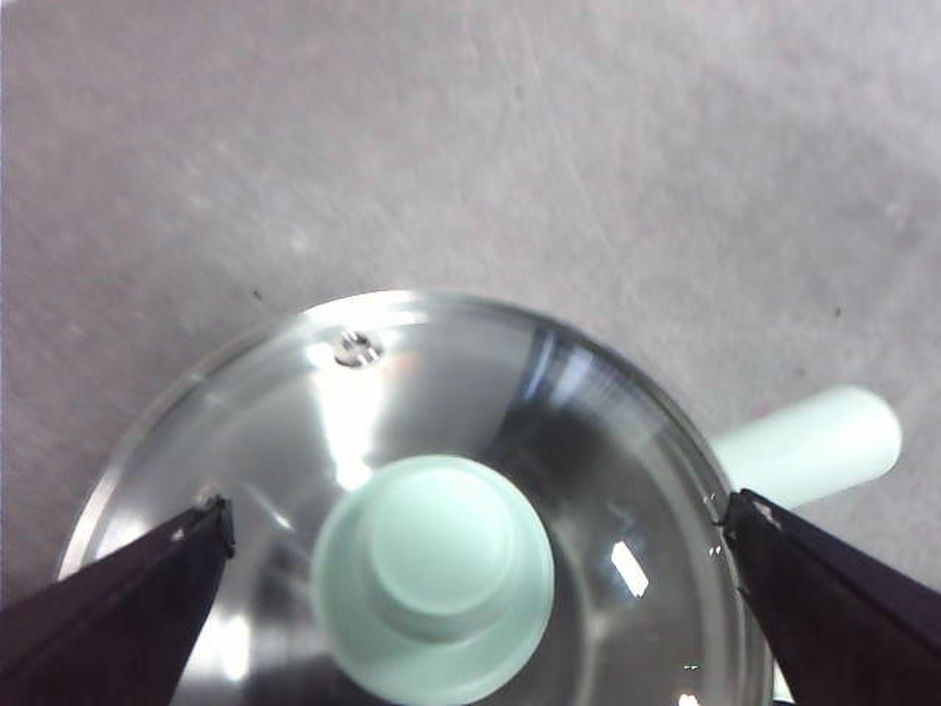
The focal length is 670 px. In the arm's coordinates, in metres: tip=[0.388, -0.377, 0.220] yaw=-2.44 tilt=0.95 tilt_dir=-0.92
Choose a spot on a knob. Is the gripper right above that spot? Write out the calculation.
Knob: pixel (434, 574)
Going straight down, the gripper lands at: (487, 514)
Error right in the picture ≈ -0.009 m
Error up in the picture ≈ -0.011 m
Picture right, in the arm's axes = (cos(yaw), sin(yaw)) = (cos(-2.44), sin(-2.44)) = (-0.764, -0.645)
Picture up, in the arm's axes = (-sin(yaw), cos(yaw)) = (0.645, -0.764)
Move = error right × picture right + error up × picture up = -0.009 × (-0.764, -0.645) + (-0.011) × (0.645, -0.764) = (0.000, 0.014) m
Goal = tip + move = (0.388, -0.377) + (0.000, 0.014) = (0.388, -0.363) m
Distance to move = √(0.000² + 0.014²) = 0.014 m
Lined up (within 0.02 m)? 0.014 < 0.02, so yes
